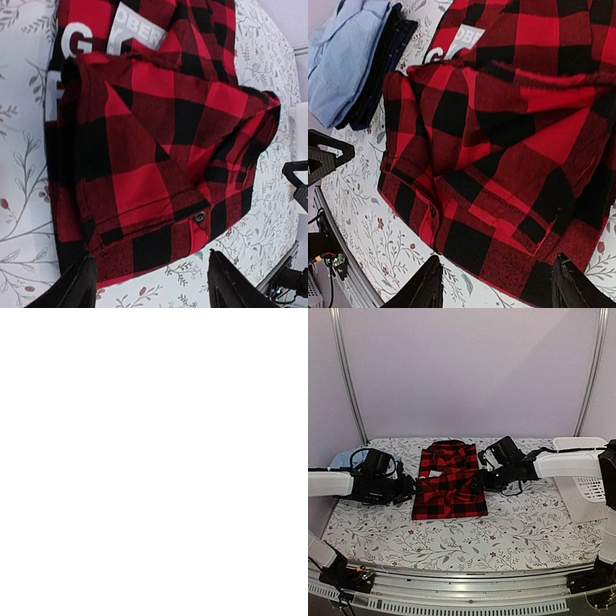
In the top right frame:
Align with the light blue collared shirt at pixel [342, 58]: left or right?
Left.
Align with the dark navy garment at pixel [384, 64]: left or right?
Left.
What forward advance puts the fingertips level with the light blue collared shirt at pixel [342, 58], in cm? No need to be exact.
~26 cm.
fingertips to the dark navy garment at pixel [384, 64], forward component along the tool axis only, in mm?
~282 mm.
